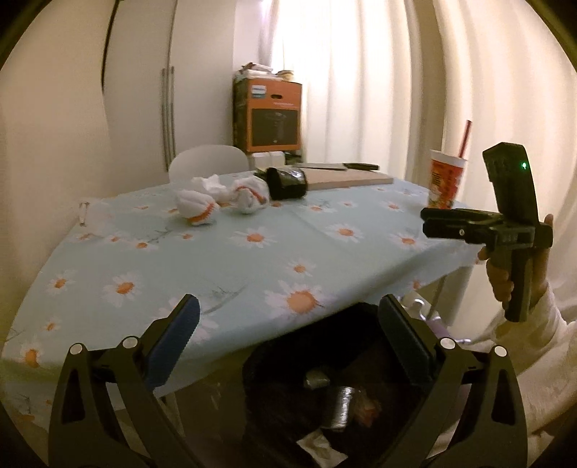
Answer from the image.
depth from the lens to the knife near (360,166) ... 69.9 centimetres
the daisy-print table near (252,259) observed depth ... 26.2 centimetres
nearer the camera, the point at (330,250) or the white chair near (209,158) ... The point at (330,250)
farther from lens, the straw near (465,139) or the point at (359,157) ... The point at (359,157)
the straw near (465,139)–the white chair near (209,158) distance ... 103.8 centimetres
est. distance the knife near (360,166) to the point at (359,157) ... 55.4 centimetres
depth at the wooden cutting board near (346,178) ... 57.3 centimetres
